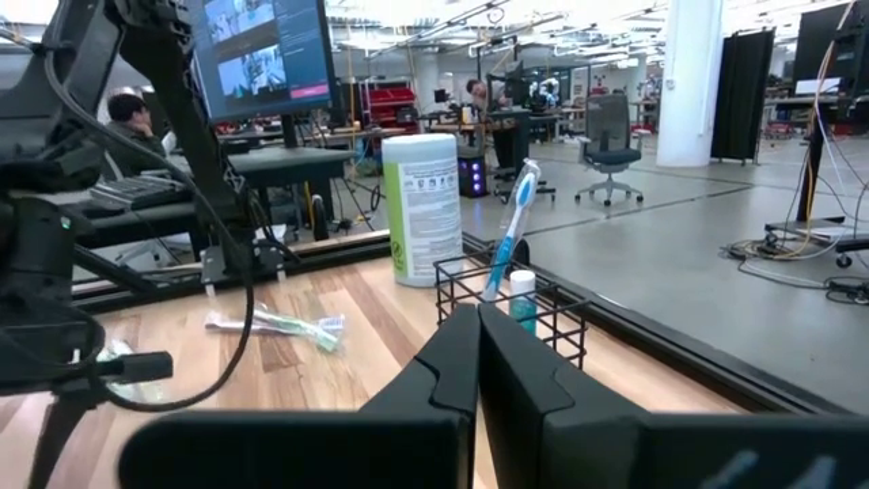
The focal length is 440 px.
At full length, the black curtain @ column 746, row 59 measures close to 1.378 m.
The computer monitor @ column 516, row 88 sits 4.716 m from the camera.
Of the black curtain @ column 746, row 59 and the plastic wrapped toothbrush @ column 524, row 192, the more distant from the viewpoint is the black curtain.
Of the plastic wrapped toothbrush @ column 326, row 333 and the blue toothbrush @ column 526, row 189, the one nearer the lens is the blue toothbrush.
